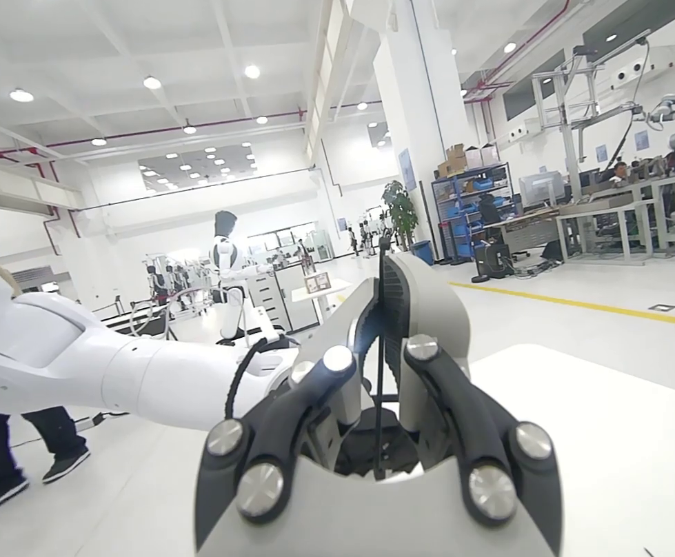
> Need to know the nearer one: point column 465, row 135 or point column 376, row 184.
point column 465, row 135
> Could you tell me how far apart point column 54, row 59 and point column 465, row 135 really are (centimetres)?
597
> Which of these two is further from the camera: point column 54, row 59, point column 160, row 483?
point column 54, row 59
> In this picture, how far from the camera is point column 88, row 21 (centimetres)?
448
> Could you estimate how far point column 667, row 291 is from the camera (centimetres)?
202
